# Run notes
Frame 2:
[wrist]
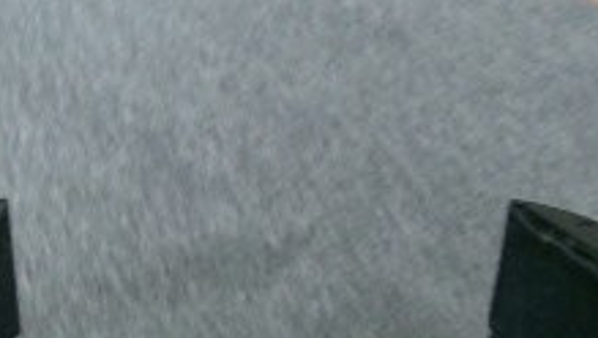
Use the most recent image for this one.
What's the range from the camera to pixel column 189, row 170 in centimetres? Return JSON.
{"estimate_cm": 13.9}
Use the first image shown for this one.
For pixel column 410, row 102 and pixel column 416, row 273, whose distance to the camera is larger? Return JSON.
{"estimate": "pixel column 410, row 102"}
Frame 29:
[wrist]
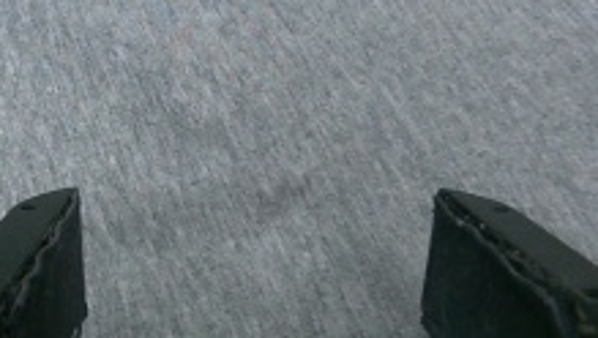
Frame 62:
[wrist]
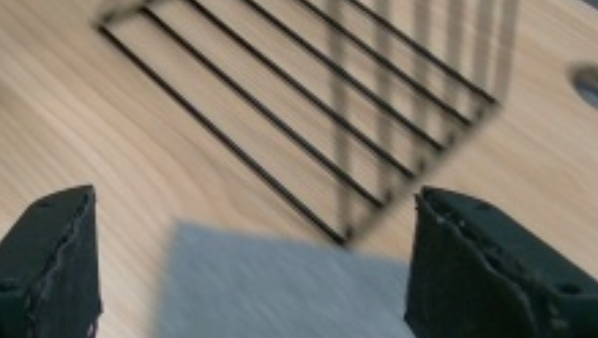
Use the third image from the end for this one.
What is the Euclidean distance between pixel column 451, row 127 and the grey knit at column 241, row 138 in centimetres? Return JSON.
{"estimate_cm": 5.1}
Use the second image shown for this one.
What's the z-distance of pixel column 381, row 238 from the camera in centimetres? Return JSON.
{"estimate_cm": 12.5}
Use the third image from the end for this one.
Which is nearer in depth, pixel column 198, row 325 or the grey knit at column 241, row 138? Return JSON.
{"estimate": "pixel column 198, row 325"}
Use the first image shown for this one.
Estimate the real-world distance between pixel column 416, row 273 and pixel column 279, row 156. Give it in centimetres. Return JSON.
{"estimate_cm": 4.1}
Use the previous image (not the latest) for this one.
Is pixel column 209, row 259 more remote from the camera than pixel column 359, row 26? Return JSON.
{"estimate": false}
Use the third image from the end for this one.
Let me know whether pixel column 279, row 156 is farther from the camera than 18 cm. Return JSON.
{"estimate": false}
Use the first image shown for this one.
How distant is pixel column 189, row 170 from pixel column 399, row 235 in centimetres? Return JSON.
{"estimate_cm": 5.0}
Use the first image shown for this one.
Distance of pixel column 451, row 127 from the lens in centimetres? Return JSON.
{"estimate_cm": 15.1}
